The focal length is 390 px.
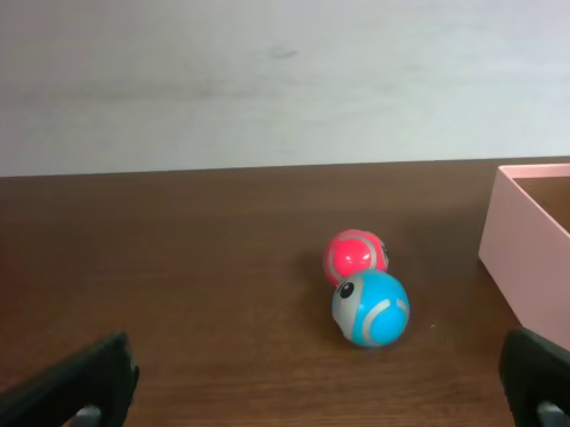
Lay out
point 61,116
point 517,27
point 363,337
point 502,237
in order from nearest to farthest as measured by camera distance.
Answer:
point 363,337, point 502,237, point 517,27, point 61,116

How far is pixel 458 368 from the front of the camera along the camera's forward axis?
0.899ft

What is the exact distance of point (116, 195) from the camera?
578mm

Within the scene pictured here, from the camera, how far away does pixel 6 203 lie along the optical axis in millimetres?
580

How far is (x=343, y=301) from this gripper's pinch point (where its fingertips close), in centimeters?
19.4

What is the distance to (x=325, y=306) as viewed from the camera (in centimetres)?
34.3

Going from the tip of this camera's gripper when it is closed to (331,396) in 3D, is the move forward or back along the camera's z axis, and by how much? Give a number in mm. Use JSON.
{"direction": "forward", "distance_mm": 171}

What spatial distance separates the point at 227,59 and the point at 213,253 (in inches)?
11.47

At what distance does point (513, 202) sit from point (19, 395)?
0.331 meters

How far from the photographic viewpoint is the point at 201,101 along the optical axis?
1.935ft

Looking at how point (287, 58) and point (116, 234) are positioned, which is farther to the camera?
point (287, 58)

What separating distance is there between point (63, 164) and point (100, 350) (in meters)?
0.662

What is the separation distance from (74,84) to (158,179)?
0.583ft

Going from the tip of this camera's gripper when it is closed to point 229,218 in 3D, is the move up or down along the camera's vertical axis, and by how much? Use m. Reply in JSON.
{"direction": "up", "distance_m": 0.027}

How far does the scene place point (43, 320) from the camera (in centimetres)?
36.2

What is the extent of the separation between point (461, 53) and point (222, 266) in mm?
442

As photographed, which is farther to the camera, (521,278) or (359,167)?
(359,167)

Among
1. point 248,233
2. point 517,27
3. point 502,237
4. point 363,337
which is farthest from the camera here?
point 517,27

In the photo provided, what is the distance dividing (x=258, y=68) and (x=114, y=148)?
10.47 inches

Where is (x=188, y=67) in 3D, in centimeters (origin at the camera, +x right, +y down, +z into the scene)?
(-13.7, -21.0, 56.7)

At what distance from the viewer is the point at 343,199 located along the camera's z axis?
517mm

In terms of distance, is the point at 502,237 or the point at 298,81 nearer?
the point at 502,237

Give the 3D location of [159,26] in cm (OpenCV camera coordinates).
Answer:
(-17.0, -25.6, 54.3)

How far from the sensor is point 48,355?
1.070 feet

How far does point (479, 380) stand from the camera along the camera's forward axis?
0.263 m

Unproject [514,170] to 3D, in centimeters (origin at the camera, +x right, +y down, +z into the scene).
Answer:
(20.6, -3.9, 32.7)

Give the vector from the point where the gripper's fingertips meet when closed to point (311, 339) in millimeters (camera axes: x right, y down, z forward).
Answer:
(14, 69, 217)
